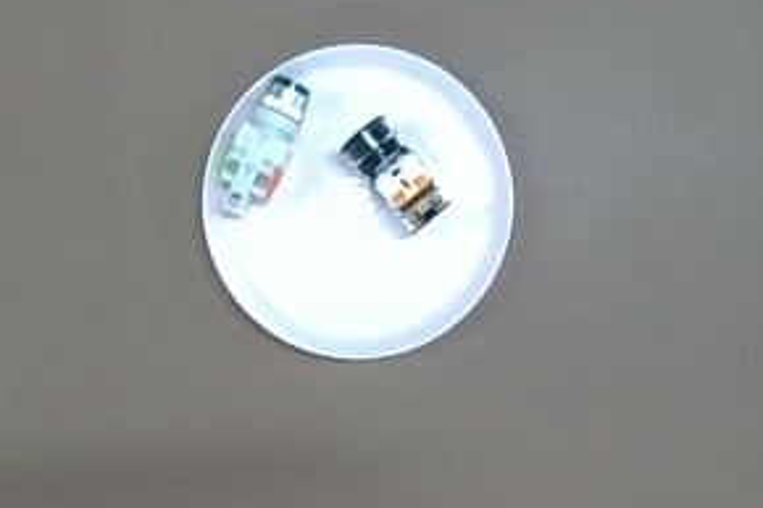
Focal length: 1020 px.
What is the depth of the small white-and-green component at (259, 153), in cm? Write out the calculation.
Physical size ≈ 8.5 cm
Edges: (231, 211), (296, 81)
Size in the image = √((296 - 231)² + (211 - 81)²) = 145 px
Distance = focal length × physical size / size in the image = 1020 × 8.5 / 145 = 59.8 cm
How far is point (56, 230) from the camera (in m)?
0.631
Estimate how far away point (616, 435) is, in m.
0.638
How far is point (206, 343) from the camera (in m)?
0.637
